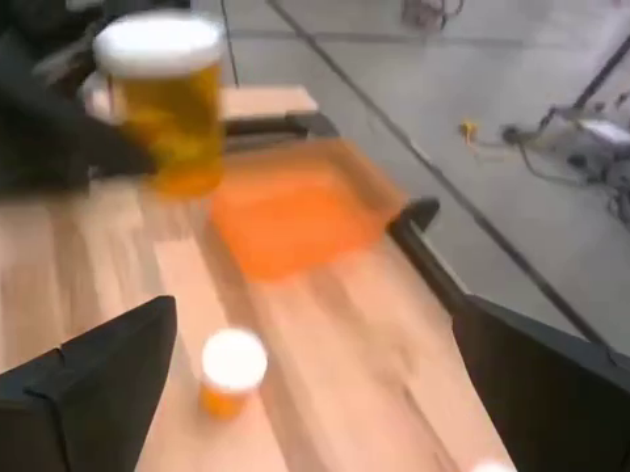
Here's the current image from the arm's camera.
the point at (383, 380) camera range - 38.6 centimeters
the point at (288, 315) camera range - 40.3 centimeters
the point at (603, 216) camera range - 261.1 centimeters
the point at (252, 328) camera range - 38.2 centimeters
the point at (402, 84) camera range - 316.7 centimeters
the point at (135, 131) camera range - 16.0 centimeters
